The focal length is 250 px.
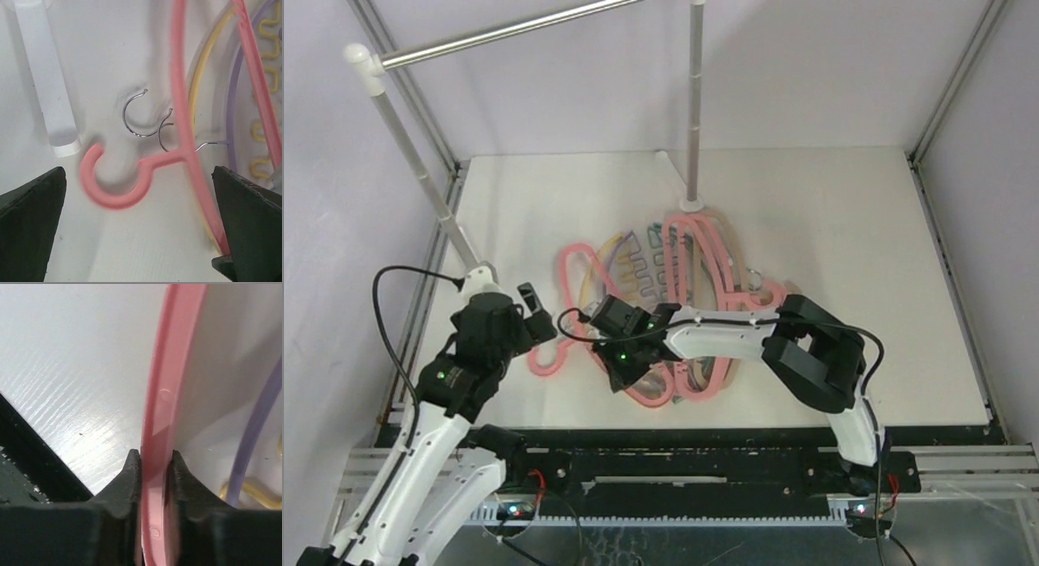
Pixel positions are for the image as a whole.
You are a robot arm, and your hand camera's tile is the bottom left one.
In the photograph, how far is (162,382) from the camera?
0.368 ft

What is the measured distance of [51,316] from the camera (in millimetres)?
148

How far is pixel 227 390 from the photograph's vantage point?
127 millimetres

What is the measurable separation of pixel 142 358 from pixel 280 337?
0.223 feet

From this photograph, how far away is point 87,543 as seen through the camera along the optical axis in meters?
0.031

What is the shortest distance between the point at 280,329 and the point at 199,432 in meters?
0.065

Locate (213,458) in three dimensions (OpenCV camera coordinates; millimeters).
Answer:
(43, 20, 146)

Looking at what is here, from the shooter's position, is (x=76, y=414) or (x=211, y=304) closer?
(x=211, y=304)

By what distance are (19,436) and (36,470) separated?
3.1 cm

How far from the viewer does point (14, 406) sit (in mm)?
186

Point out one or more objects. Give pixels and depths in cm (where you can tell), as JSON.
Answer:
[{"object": "pink hanger", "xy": [168, 401]}, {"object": "lavender bar", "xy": [274, 390], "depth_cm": 11.9}]

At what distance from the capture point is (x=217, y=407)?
13.3 centimetres

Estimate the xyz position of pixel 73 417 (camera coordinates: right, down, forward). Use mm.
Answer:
(-44, -5, 171)

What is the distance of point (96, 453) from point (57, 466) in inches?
2.07

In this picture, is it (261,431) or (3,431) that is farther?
(3,431)

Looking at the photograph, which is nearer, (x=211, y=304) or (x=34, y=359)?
(x=211, y=304)

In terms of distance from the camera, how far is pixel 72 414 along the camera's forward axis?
0.560ft

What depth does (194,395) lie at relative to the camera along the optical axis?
135 millimetres
